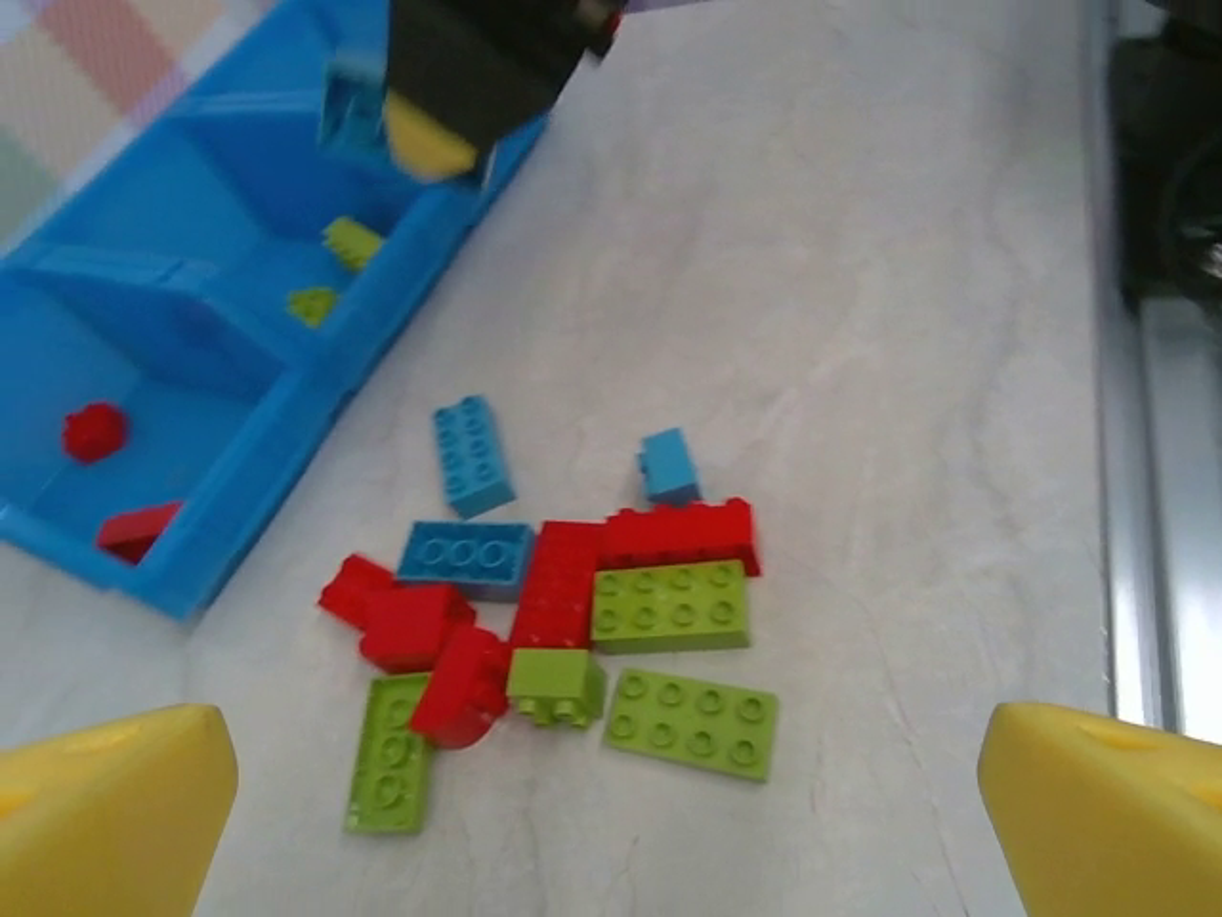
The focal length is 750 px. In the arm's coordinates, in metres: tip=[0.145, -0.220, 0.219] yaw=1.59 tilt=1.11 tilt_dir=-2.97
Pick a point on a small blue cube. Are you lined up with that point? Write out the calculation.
Small blue cube: pixel (663, 459)
Going straight down, the gripper lands at: (786, 909)
Error right in the picture ≈ -0.025 m
Error up in the picture ≈ 0.173 m
Picture right, in the arm's axes = (cos(yaw), sin(yaw)) = (cos(1.59), sin(1.59)) = (-0.019, 1.000)
Picture up, in the arm's axes = (-sin(yaw), cos(yaw)) = (-1.000, -0.019)
Move = error right × picture right + error up × picture up = -0.025 × (-0.019, 1.000) + 0.173 × (-1.000, -0.019) = (-0.173, -0.028) m
Goal = tip + move = (0.145, -0.220) + (-0.173, -0.028) = (-0.028, -0.248) m
Distance to move = √((-0.173)² + (-0.028)²) = 0.175 m
Lined up (within 0.02 m)? 0.175 ≥ 0.02, so no
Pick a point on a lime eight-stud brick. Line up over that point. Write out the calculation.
Lime eight-stud brick: pixel (684, 606)
Going straight down, the gripper lands at: (786, 909)
Error right in the picture ≈ -0.022 m
Error up in the picture ≈ 0.106 m
Picture right, in the arm's axes = (cos(yaw), sin(yaw)) = (cos(1.59), sin(1.59)) = (-0.019, 1.000)
Picture up, in the arm's axes = (-sin(yaw), cos(yaw)) = (-1.000, -0.019)
Move = error right × picture right + error up × picture up = -0.022 × (-0.019, 1.000) + 0.106 × (-1.000, -0.019) = (-0.106, -0.024) m
Goal = tip + move = (0.145, -0.220) + (-0.106, -0.024) = (0.039, -0.244) m
Distance to move = √((-0.106)² + (-0.024)²) = 0.109 m
Already lined up (within 0.02 m)? 0.109 ≥ 0.02, so no
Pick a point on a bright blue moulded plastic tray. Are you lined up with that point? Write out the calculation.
Bright blue moulded plastic tray: pixel (146, 300)
Going straight down, the gripper lands at: (786, 909)
Error right in the picture ≈ -0.298 m
Error up in the picture ≈ 0.296 m
Picture right, in the arm's axes = (cos(yaw), sin(yaw)) = (cos(1.59), sin(1.59)) = (-0.019, 1.000)
Picture up, in the arm's axes = (-sin(yaw), cos(yaw)) = (-1.000, -0.019)
Move = error right × picture right + error up × picture up = -0.298 × (-0.019, 1.000) + 0.296 × (-1.000, -0.019) = (-0.290, -0.304) m
Goal = tip + move = (0.145, -0.220) + (-0.290, -0.304) = (-0.145, -0.524) m
Distance to move = √((-0.290)² + (-0.304)²) = 0.420 m
Lined up (within 0.02 m)? 0.420 ≥ 0.02, so no
